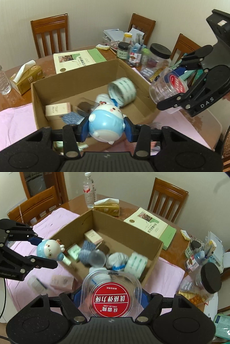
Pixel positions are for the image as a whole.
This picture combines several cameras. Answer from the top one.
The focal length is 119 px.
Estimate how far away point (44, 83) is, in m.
0.306
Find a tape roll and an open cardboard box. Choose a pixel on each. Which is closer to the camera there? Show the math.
Tape roll: pixel (122, 91), depth ≈ 32.9 cm
Open cardboard box: pixel (83, 78), depth ≈ 37.2 cm
Depths: 32.9 < 37.2
Closer: tape roll
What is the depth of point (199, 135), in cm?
31.7
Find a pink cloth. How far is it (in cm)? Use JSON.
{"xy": [7, 127], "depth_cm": 27.5}
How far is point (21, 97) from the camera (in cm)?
37.4
